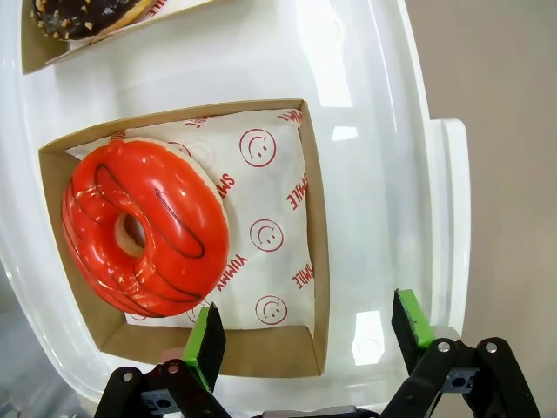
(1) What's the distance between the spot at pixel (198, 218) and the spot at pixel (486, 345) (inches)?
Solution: ~4.8 inches
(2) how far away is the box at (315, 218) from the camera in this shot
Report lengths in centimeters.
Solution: ~14.0 centimeters
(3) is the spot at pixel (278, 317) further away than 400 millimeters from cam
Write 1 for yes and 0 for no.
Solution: 0
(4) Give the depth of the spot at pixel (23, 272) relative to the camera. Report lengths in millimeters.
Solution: ~186 millimeters
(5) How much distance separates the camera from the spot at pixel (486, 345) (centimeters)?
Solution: ~8.5 centimeters
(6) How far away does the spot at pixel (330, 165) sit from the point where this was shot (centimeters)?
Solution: ~14.3 centimeters
